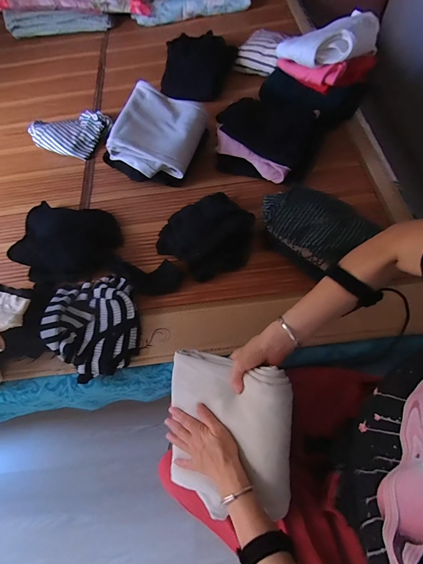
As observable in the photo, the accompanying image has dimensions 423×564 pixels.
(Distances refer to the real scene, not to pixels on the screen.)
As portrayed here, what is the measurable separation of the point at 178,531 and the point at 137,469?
0.779 feet

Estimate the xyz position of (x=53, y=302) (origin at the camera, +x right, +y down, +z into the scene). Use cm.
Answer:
(-35.2, 4.5, 65.6)

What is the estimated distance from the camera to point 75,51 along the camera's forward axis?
131.8 cm

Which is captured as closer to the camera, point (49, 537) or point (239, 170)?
point (239, 170)

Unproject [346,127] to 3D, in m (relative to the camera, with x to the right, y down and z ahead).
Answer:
(0.414, -0.475, 0.905)

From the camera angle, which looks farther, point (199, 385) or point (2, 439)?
point (2, 439)

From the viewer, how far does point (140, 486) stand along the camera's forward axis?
1.040m

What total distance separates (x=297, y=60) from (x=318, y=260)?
24.35 inches

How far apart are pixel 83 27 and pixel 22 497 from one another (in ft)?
6.257

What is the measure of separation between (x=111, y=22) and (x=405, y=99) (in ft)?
4.304

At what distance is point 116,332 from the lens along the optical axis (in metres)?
0.640

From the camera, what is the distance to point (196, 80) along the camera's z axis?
1.138m

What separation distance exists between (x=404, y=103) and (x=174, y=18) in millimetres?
1066

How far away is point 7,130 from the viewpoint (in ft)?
3.591

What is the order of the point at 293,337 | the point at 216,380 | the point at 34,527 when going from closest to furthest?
the point at 293,337 → the point at 216,380 → the point at 34,527

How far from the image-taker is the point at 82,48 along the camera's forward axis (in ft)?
4.348

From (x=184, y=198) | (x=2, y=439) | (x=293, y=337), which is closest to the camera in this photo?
(x=293, y=337)

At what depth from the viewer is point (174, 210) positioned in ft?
2.816

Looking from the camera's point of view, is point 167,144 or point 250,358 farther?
point 167,144

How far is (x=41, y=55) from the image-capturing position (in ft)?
4.368

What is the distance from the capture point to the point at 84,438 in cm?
108.1

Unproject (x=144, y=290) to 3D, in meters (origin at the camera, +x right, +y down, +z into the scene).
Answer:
(-0.162, 0.021, 0.711)

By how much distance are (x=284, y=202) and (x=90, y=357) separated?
53.2 centimetres
